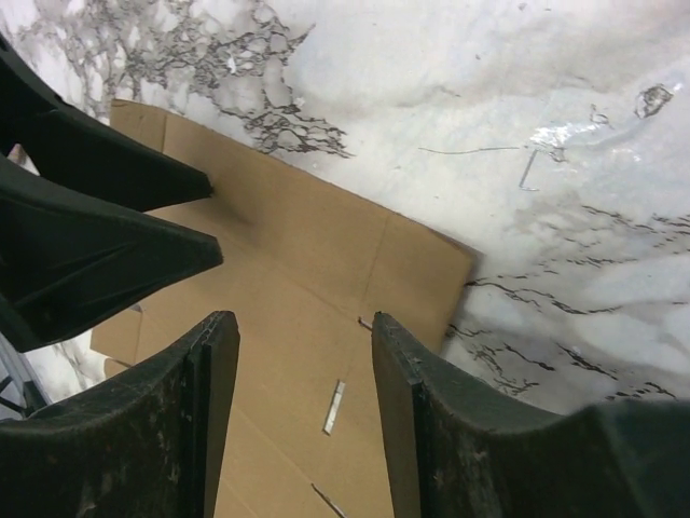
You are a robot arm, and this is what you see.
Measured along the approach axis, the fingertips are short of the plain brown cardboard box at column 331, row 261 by 5 cm.
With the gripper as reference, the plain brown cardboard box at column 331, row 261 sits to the right.
